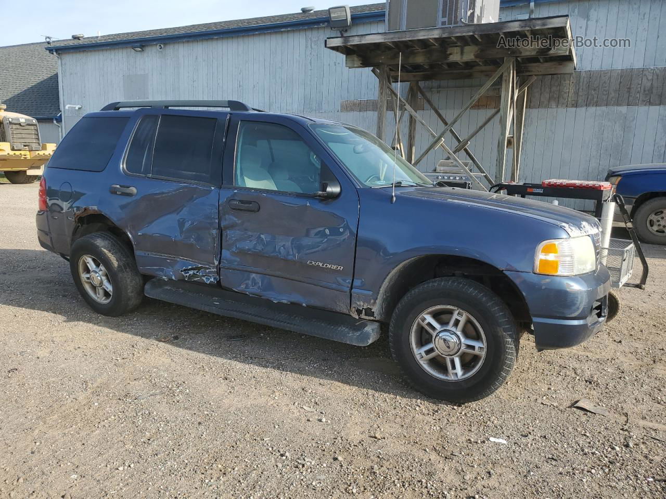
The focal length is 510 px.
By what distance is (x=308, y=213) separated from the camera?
3.69 meters

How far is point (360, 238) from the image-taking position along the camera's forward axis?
3.50 m

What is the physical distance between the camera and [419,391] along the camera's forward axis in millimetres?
3453

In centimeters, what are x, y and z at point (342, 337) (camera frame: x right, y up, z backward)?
(6, -61, -355)

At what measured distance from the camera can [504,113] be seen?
9.46 metres

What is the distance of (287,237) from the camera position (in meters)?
3.78

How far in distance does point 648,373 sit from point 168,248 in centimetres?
394

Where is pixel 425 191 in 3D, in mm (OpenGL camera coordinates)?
(681, 428, -3756)

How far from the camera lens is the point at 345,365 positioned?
3910 mm

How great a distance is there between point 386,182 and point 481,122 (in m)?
9.61

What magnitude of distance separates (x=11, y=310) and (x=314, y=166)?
343 cm

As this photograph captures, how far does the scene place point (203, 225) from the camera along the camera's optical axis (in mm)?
4156

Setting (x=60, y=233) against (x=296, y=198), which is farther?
(x=60, y=233)

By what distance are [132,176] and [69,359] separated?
1659 millimetres

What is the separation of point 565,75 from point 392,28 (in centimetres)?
472

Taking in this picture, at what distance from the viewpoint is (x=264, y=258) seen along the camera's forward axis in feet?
12.8

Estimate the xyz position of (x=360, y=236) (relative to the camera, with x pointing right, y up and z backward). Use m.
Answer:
(0.19, 0.09, -3.50)

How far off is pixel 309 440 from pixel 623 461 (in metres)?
1.69

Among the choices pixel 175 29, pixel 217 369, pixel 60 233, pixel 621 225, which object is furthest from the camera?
pixel 175 29

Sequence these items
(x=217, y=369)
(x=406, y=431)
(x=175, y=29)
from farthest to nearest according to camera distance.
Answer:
(x=175, y=29), (x=217, y=369), (x=406, y=431)

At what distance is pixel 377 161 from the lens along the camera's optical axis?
4125 millimetres

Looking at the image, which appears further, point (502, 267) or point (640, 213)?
point (640, 213)
